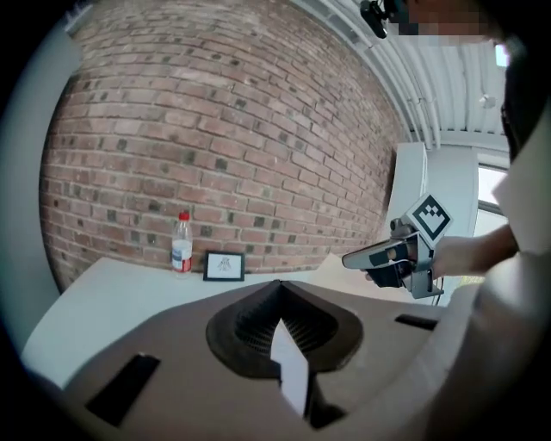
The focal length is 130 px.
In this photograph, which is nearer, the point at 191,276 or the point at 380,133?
the point at 191,276

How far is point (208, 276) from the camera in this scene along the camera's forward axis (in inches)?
16.03

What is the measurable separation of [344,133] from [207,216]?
2.680ft

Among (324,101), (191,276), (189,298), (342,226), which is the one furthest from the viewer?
(342,226)

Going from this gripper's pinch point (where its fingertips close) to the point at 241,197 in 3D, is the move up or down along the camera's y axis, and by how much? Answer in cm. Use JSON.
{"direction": "up", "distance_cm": 13.2}

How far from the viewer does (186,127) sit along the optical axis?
31.5cm

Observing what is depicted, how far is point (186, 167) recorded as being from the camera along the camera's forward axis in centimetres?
35.1

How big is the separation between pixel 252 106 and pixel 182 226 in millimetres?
488

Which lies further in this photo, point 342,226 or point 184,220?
point 342,226

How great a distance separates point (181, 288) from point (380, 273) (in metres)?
0.53

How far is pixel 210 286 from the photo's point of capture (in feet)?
1.28

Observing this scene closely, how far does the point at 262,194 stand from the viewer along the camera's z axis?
1.618 feet

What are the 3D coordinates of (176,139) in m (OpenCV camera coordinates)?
(-0.329, -0.254, 0.312)

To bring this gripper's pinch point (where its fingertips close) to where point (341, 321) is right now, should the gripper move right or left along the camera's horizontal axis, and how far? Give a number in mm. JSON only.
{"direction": "right", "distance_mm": 20}

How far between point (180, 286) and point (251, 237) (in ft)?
1.03

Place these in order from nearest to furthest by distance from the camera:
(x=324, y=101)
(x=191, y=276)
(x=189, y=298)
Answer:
(x=189, y=298) → (x=191, y=276) → (x=324, y=101)

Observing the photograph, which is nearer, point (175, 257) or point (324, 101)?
point (175, 257)

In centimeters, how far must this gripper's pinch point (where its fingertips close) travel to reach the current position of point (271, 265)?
51.1

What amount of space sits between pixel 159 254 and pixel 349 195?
992mm

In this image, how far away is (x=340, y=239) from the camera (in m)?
0.80

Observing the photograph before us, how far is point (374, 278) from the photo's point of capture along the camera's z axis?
0.605 ft

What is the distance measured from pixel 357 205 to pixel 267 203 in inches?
26.09

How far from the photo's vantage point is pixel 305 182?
0.57m

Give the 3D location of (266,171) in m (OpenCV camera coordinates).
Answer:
(-0.048, -0.182, 0.479)

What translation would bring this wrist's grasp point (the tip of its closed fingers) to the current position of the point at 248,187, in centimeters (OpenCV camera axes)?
(-12.0, -17.1, 35.2)

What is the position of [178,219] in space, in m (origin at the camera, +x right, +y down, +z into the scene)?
(-0.338, 0.000, 0.374)

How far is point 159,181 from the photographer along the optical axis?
32.0cm
